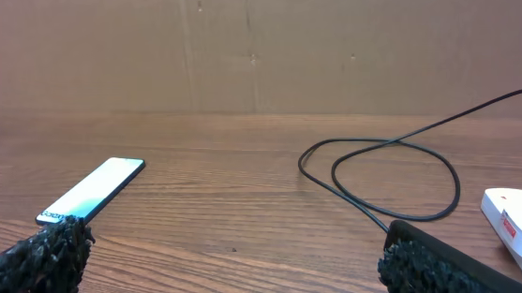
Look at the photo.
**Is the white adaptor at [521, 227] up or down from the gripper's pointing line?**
Down.

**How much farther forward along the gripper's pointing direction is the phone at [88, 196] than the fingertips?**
About 276 millimetres.

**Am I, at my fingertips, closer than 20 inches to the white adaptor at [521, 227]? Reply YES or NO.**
YES.

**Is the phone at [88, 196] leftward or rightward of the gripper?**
Left.

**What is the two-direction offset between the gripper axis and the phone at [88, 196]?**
Left: 217 millimetres and down: 203 millimetres.

